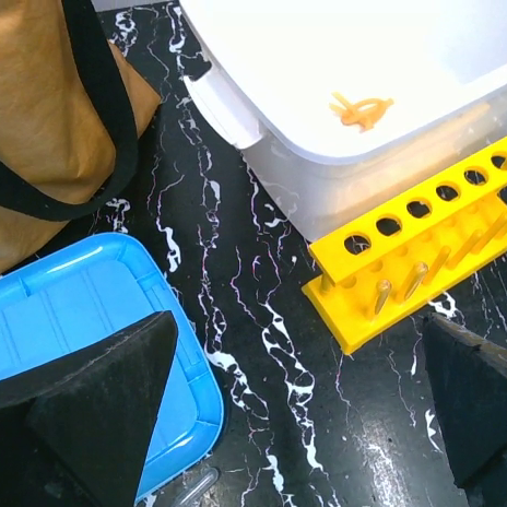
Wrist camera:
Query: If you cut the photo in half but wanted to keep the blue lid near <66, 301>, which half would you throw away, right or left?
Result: Right.
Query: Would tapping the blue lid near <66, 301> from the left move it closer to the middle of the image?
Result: Yes.
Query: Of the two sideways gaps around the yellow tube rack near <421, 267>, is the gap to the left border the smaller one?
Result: No.
